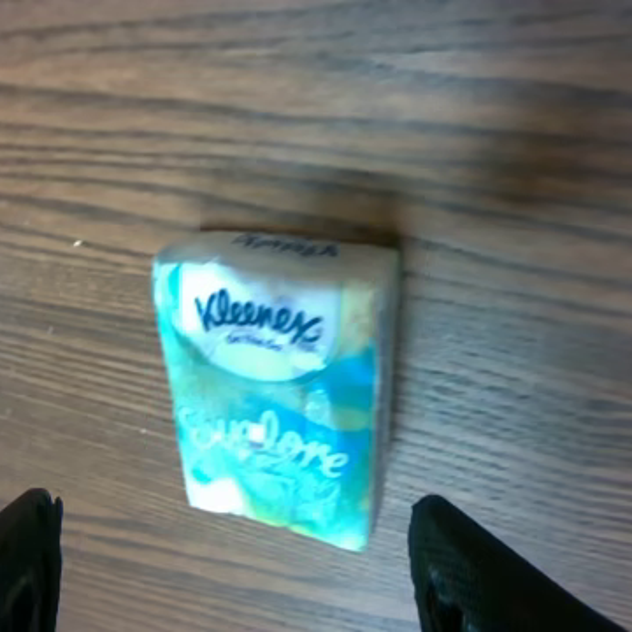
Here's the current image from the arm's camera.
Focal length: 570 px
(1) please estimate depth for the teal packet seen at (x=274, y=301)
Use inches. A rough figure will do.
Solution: 5
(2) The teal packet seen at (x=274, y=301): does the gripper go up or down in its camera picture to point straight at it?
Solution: up
